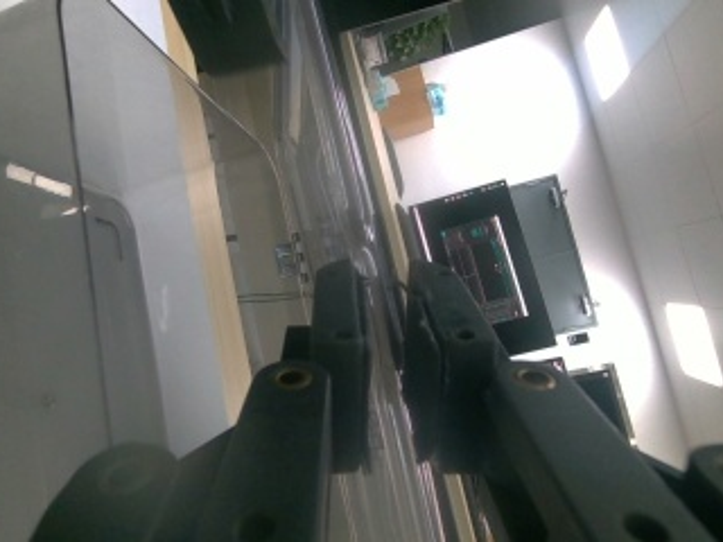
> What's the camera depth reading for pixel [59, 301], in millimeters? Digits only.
227
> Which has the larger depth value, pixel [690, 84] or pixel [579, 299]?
pixel [579, 299]
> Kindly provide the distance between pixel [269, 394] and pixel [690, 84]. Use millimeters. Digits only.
3693
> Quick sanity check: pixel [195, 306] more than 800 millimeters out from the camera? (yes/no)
No.
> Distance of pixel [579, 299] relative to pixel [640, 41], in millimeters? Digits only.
1904
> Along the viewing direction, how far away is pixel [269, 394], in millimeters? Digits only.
67
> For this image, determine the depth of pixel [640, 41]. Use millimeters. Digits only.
3304
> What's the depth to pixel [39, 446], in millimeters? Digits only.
197
